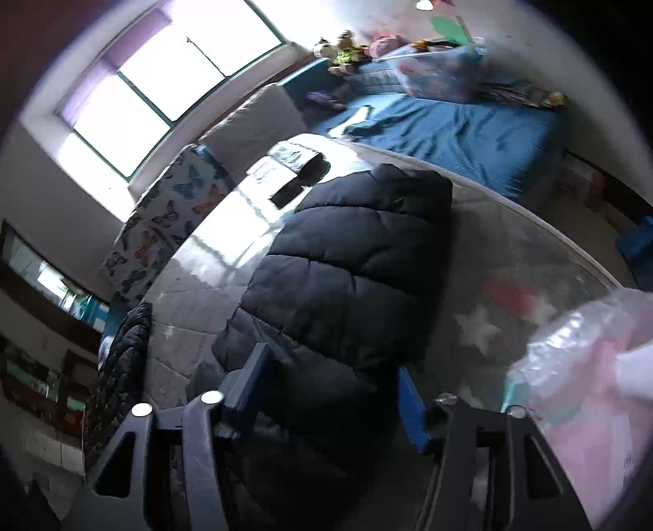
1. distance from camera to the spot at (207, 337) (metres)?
About 0.228m.
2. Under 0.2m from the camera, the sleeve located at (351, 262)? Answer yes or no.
yes
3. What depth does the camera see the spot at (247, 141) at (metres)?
The spot at (247, 141) sits about 1.183m away.
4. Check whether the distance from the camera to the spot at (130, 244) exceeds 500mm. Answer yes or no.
yes
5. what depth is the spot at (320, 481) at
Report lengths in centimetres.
9.0cm, roughly.
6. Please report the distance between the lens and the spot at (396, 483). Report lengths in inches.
About 3.3in.
